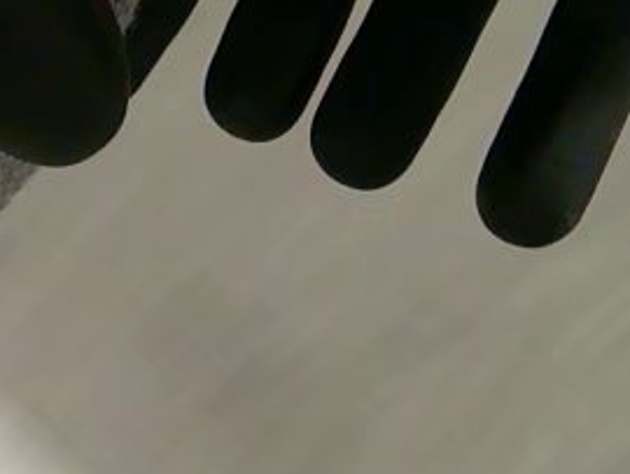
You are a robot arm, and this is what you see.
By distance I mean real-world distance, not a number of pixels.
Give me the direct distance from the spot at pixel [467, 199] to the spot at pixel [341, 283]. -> Estimated: 9.1 centimetres.
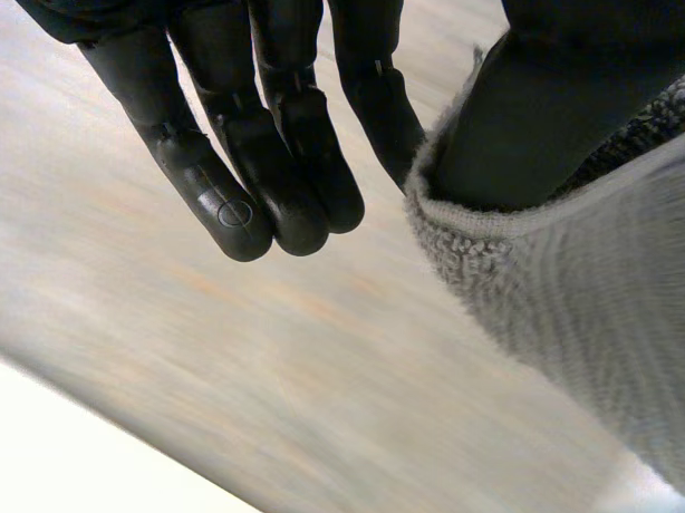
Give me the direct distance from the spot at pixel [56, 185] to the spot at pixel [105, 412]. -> Estimated: 25.4 centimetres.
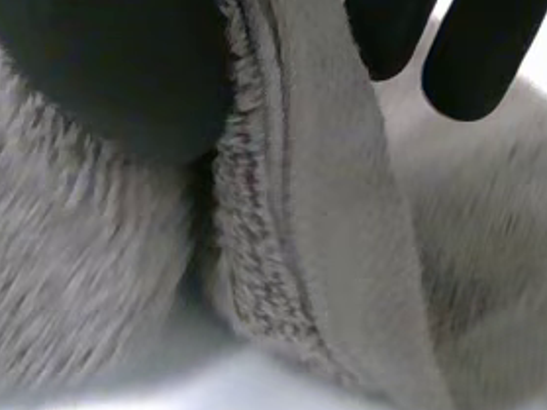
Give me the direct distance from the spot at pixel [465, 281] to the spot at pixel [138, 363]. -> Estimated: 8.0 centimetres.
